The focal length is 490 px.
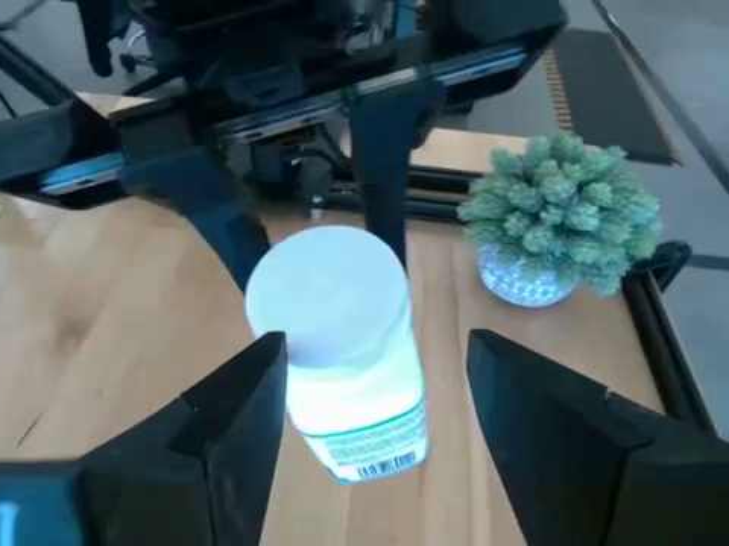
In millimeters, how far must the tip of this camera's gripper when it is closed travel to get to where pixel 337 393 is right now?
17

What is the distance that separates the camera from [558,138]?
0.410 metres

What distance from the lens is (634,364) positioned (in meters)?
0.427

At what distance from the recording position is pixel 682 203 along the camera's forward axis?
2072mm

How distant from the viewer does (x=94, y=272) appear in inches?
17.49

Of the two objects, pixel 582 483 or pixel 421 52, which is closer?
pixel 582 483

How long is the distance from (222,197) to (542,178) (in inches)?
11.53

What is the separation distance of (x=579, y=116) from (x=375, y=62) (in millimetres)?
2698

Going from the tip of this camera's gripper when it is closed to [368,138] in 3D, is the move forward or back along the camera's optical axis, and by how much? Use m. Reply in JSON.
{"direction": "forward", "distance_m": 0.050}

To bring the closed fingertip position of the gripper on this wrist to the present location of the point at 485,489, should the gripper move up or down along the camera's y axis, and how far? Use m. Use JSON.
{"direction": "down", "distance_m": 0.132}

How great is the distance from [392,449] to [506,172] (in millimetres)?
320

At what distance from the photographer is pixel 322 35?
152 mm

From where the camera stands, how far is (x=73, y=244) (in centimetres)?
46.5

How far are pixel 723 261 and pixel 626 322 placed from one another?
1747mm

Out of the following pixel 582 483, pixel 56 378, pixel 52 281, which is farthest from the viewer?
pixel 52 281

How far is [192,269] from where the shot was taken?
1.502 ft

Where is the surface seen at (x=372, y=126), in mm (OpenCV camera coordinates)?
(2, -47, 158)

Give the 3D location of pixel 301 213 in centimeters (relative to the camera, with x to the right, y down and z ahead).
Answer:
(-6.9, -6.5, 52.4)

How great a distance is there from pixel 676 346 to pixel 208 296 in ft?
1.342

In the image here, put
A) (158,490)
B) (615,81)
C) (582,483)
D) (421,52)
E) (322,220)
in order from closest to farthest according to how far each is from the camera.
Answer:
1. (158,490)
2. (582,483)
3. (421,52)
4. (322,220)
5. (615,81)

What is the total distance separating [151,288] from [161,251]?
0.159ft

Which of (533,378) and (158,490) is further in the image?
(533,378)

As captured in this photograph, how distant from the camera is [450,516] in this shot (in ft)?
1.078

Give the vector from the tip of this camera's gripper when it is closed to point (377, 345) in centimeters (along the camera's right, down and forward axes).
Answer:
(-0.2, -0.3, 0.1)

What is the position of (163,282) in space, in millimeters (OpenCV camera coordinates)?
(-187, 9, 443)

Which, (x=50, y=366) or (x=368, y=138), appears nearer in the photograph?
(x=368, y=138)

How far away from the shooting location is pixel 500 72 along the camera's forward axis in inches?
6.62
